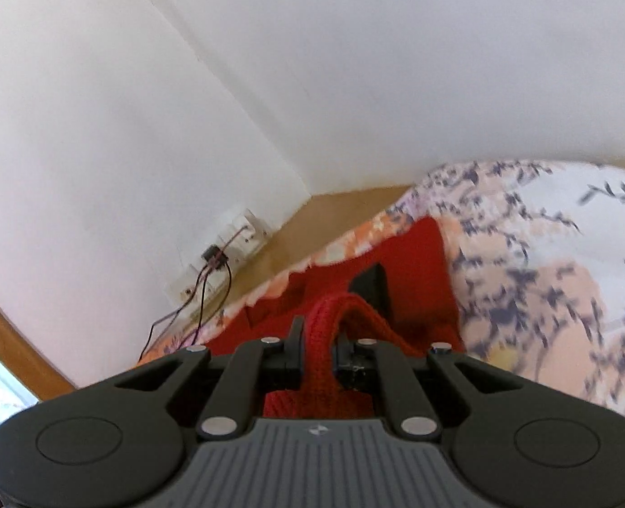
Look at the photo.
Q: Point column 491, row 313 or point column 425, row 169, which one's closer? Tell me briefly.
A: Going with point column 491, row 313.
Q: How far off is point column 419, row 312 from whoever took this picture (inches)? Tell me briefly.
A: Approximately 10.8 inches.
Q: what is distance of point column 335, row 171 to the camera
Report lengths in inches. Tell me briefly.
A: 27.7 inches.
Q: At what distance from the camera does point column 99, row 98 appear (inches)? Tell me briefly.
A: Looks like 23.5 inches.
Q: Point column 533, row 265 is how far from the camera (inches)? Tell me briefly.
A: Maybe 10.0 inches.
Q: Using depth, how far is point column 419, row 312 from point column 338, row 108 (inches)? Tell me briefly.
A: 15.6 inches
